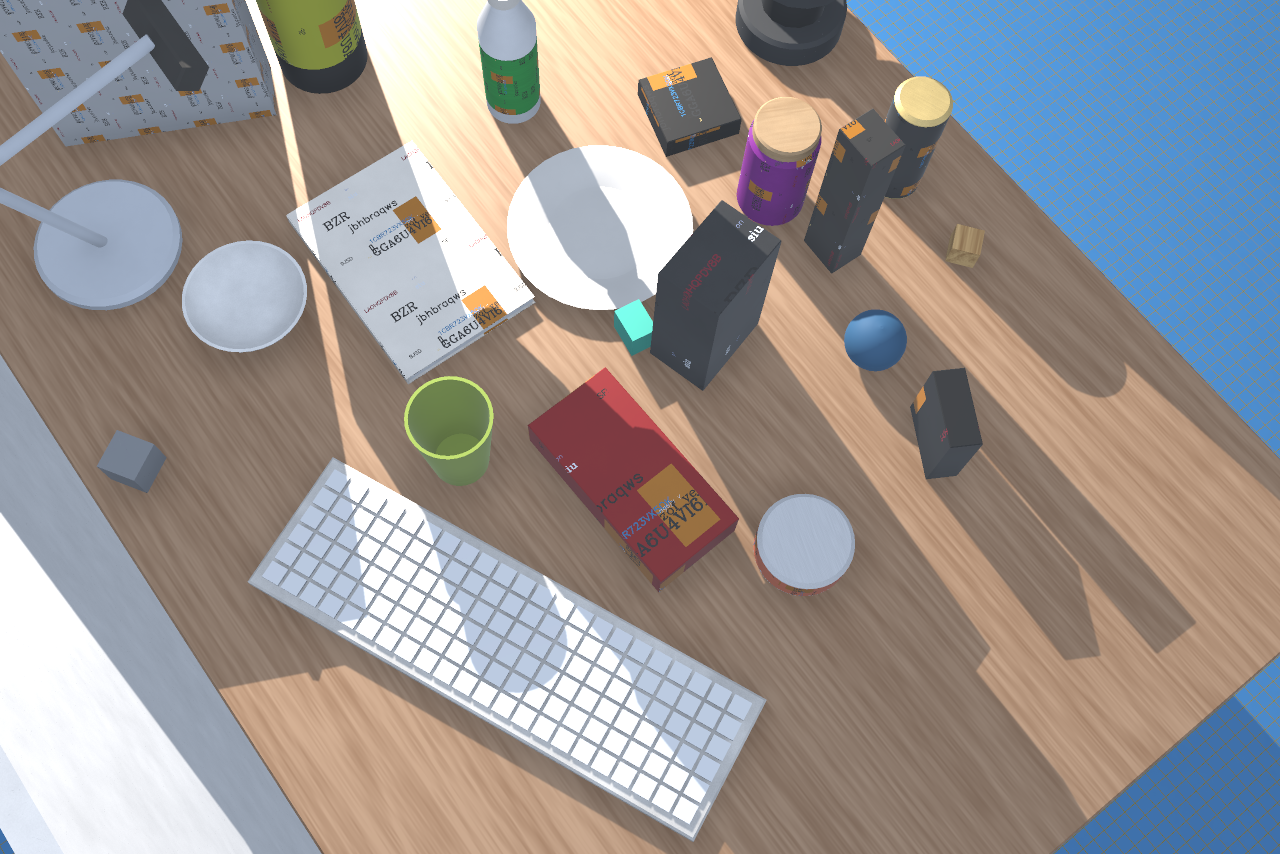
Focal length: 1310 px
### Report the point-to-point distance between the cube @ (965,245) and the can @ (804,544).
0.340 m

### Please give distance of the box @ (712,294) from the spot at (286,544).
0.424 m

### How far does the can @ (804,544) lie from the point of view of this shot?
1.121 m

